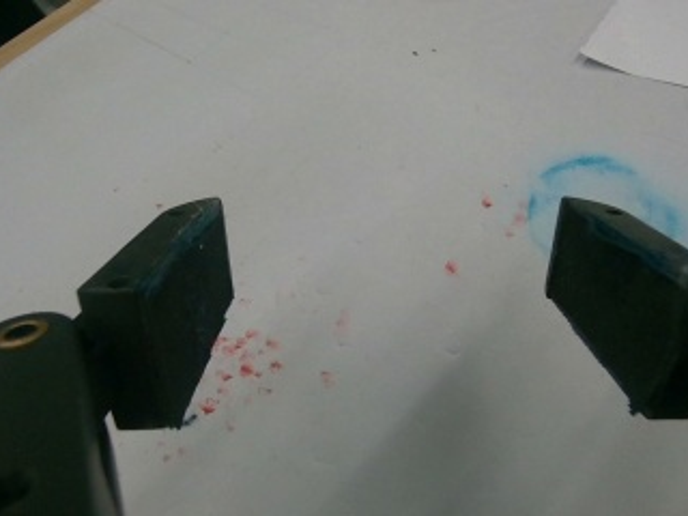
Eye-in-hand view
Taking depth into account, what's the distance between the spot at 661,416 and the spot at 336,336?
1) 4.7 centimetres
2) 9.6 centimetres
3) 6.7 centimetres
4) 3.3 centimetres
2
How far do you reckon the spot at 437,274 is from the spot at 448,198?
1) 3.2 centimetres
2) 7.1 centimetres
1
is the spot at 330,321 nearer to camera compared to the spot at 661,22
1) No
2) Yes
2
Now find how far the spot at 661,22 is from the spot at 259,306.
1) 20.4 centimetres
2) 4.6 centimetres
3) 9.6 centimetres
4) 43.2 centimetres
1
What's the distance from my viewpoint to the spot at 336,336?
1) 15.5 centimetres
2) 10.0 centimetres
1
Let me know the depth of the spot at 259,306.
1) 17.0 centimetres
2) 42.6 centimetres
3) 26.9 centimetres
1
